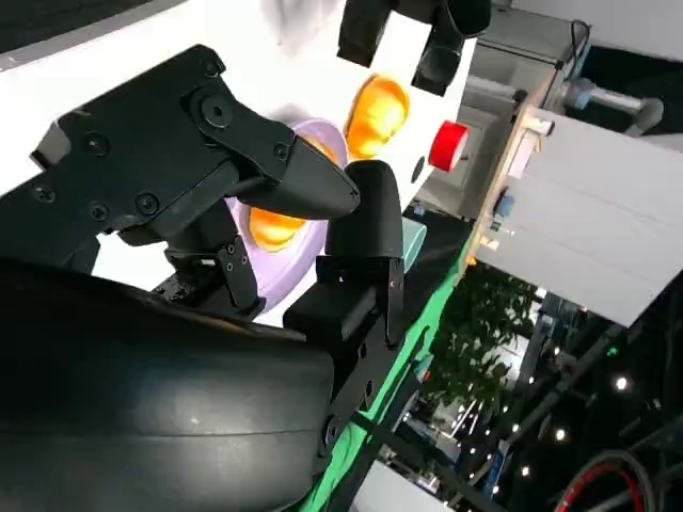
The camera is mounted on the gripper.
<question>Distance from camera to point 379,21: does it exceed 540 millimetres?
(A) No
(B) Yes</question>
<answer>A</answer>
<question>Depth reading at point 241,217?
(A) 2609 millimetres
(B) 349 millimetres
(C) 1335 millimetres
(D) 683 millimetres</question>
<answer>B</answer>
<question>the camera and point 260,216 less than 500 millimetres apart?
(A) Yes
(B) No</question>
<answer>A</answer>
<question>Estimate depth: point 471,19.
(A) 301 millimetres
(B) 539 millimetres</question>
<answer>A</answer>
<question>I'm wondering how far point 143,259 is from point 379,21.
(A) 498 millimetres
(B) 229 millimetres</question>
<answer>B</answer>
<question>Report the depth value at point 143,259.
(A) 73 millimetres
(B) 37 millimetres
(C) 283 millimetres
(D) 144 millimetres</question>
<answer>C</answer>
